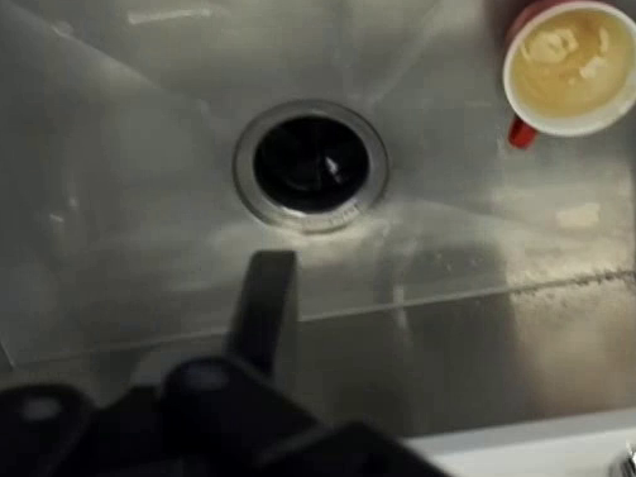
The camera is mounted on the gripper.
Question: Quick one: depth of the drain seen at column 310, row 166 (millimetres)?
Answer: 704 millimetres.

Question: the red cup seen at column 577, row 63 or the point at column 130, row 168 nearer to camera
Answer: The red cup seen at column 577, row 63.

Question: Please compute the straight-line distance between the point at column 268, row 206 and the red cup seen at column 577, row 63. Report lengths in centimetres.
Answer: 25.9 centimetres.

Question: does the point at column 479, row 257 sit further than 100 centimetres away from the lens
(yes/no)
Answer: No.

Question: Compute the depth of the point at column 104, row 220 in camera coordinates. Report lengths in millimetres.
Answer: 731 millimetres.

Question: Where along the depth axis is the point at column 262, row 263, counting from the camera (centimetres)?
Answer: 14.8 centimetres.

